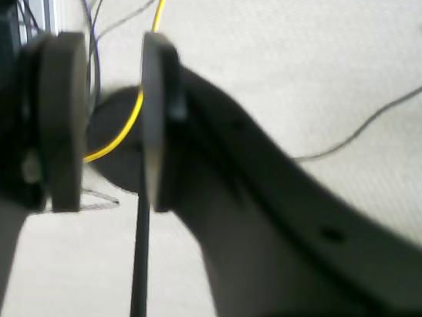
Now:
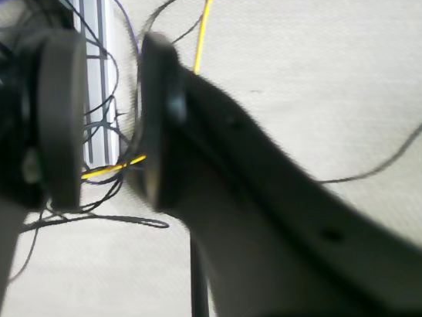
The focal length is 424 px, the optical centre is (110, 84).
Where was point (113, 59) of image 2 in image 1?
[61, 28]
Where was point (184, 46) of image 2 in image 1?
[143, 17]
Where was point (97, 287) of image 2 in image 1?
[46, 245]
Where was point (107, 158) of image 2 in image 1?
hidden
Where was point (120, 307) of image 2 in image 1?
[69, 263]
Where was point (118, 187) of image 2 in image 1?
hidden
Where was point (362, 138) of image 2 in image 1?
[319, 119]
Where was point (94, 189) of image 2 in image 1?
hidden
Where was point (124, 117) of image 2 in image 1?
hidden
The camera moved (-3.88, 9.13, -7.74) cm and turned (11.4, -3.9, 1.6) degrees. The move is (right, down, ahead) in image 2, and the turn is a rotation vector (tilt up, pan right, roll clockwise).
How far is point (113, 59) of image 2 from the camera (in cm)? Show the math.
Same point in image 1: (61, 28)
Lens distortion: small
Without the rotation = (61, 28) rotated by (-11.4, 3.9, -1.6) degrees = (90, 114)
Shift in y = 114 - 59 = 55 px
Pixels from centre = 114 - 84 = 30 px
Depth = (focal length * move down - pixels from centre * move ahead) / shift = (424 * 9.13 - 30 * (-7.74)) / 55 = (3871.12 - (-232.2)) / 55 = 4103.32 / 55 = 74.6 cm
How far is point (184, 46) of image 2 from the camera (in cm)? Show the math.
Same point in image 1: (143, 17)
Lens distortion: small
Without the rotation = (143, 17) rotated by (-11.4, 3.9, -1.6) degrees = (171, 100)
Shift in y = 100 - 46 = 54 px
Pixels from centre = 100 - 84 = 16 px
Depth = (focal length * move down - pixels from centre * move ahead) / shift = (424 * 9.13 - 16 * (-7.74)) / 54 = (3871.12 - (-123.84)) / 54 = 3994.96 / 54 = 74.0 cm
